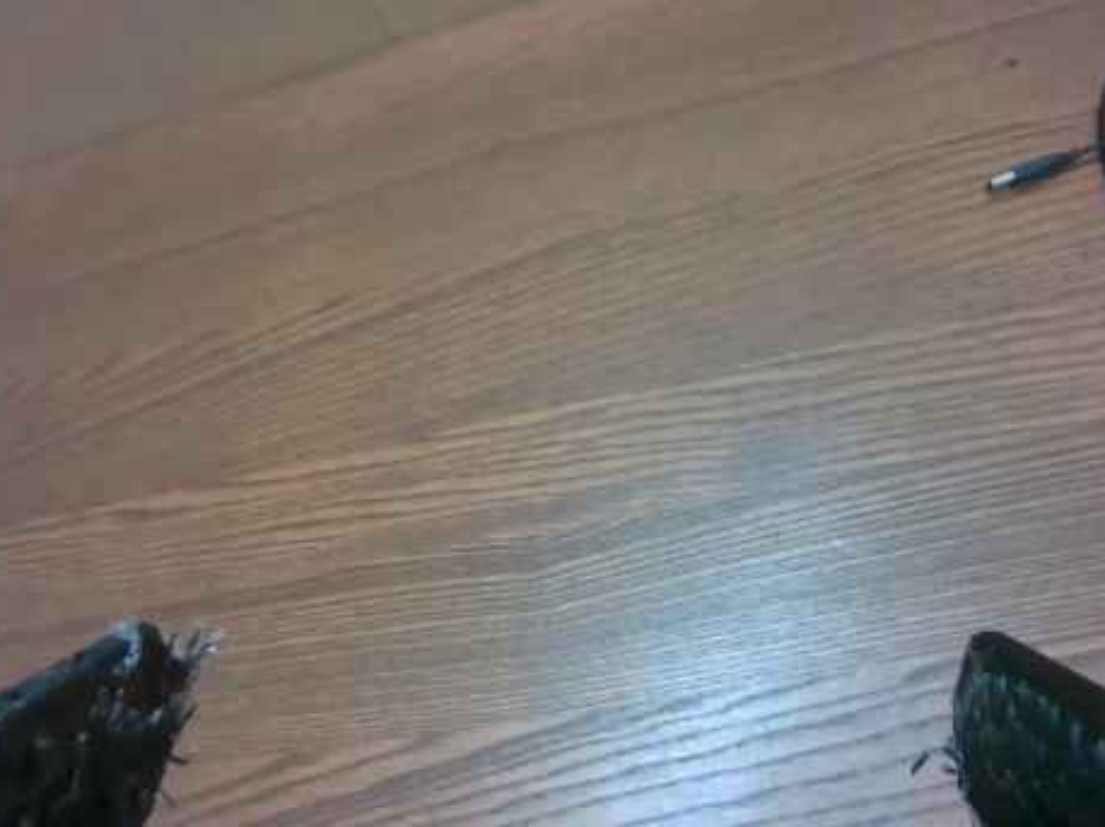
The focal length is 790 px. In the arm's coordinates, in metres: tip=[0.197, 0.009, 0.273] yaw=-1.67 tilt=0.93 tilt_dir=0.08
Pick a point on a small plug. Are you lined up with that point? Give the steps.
Small plug: pixel (1024, 174)
Spot straight below the gripper: (738, 766)
Error right in the image ≈ 0.183 m
Error up in the image ≈ 0.295 m
Image right, in the arm's axes = (cos(yaw), sin(yaw)) = (cos(-1.67), sin(-1.67)) = (-0.099, -0.995)
Image up, in the arm's axes = (-sin(yaw), cos(yaw)) = (0.995, -0.099)
Move = error right × image right + error up × image up = 0.183 × (-0.099, -0.995) + 0.295 × (0.995, -0.099) = (0.275, -0.211) m
New position = tip + move = (0.197, 0.009) + (0.275, -0.211) = (0.472, -0.202) m
Distance to move = √(0.275² + (-0.211)²) = 0.347 m
Lined up (within 0.02 m)? 0.347 ≥ 0.02, so no
